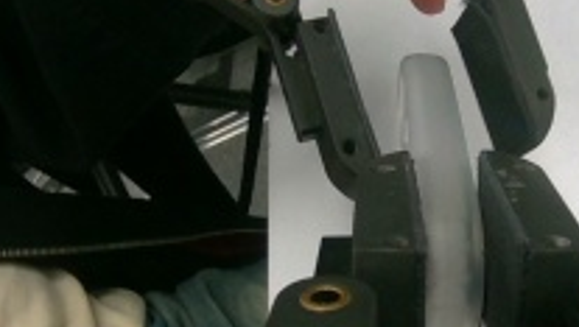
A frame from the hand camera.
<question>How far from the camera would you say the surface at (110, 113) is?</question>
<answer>That's 0.34 m.</answer>
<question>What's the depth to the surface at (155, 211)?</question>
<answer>0.48 m from the camera.</answer>
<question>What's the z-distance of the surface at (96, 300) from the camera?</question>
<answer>Around 0.43 m.</answer>
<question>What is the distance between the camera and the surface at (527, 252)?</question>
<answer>The depth is 0.07 m.</answer>
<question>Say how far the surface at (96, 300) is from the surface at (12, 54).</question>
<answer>Just about 0.17 m.</answer>
